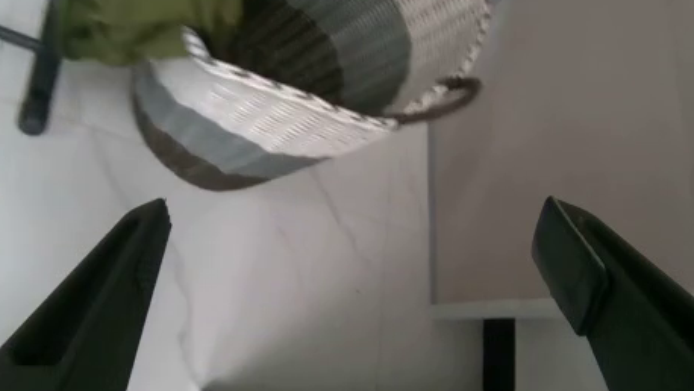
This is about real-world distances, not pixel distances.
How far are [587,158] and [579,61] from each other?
23.4cm

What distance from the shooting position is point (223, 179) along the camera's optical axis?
809 millimetres

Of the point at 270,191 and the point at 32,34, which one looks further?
the point at 270,191

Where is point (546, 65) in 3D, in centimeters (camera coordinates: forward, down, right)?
(119.5, -30.2, 46.3)

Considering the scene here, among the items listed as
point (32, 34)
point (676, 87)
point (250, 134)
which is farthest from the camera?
point (676, 87)

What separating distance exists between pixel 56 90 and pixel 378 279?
2.432 ft

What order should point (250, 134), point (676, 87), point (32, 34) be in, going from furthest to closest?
point (676, 87) → point (32, 34) → point (250, 134)

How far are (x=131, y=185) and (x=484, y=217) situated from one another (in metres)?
0.793

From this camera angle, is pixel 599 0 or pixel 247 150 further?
pixel 599 0

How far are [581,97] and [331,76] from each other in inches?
22.02

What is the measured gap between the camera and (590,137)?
1.065 metres

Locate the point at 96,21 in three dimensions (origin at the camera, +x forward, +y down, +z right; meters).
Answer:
(0.422, -0.152, -0.221)

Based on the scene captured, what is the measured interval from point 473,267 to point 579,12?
632mm

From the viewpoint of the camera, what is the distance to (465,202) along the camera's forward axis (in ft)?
4.072

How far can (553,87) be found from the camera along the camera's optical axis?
1.162 meters

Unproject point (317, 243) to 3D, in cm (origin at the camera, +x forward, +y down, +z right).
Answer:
(103.6, 10.2, -6.6)

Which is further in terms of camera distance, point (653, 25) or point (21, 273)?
point (653, 25)

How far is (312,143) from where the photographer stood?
0.598 meters

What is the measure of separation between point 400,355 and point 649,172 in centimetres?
63.1

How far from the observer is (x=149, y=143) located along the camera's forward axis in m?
0.818

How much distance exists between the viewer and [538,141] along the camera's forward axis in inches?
45.16

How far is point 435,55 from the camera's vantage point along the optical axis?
819 mm

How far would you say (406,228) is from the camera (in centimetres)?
122.6
